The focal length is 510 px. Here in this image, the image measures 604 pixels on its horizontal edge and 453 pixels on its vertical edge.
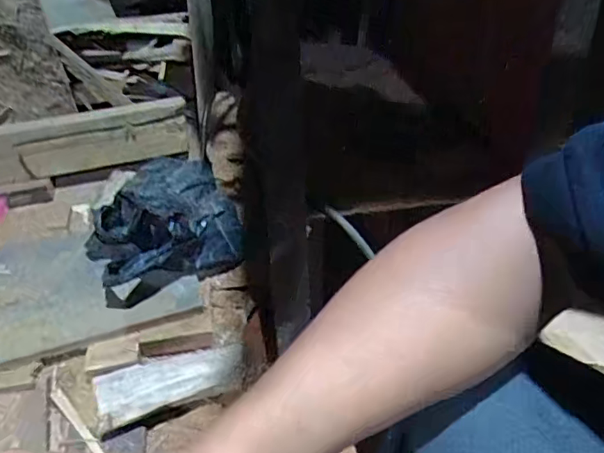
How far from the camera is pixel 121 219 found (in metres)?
0.908

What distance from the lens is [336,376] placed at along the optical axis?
24.7cm

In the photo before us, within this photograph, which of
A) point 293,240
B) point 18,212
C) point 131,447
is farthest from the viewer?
point 18,212

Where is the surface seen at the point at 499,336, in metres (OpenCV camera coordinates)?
(0.101, 0.057, 0.261)

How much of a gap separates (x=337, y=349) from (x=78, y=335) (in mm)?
643

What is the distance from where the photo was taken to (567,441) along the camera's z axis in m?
0.277

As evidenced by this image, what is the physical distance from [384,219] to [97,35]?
113.4 cm

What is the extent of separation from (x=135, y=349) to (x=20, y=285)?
0.247 metres

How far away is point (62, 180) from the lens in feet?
3.594

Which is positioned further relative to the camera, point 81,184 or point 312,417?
point 81,184

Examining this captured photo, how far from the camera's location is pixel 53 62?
3.383 feet

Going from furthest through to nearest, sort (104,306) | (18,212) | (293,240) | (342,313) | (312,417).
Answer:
(18,212) > (104,306) > (293,240) > (342,313) > (312,417)

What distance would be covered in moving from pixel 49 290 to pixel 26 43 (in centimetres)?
48.5

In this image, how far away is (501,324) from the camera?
0.260m

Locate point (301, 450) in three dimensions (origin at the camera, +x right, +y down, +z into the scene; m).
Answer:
(0.000, 0.105, 0.241)

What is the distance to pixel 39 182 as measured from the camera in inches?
42.48

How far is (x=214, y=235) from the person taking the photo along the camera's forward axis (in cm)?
86.8

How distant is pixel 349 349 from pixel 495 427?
0.103m

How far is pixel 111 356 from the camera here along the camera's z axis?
77.3 cm

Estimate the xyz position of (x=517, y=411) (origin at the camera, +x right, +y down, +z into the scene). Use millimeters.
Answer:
(120, 103, 283)

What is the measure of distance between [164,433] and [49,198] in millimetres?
601

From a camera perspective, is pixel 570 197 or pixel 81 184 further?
pixel 81 184

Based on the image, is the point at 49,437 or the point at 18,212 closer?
the point at 49,437
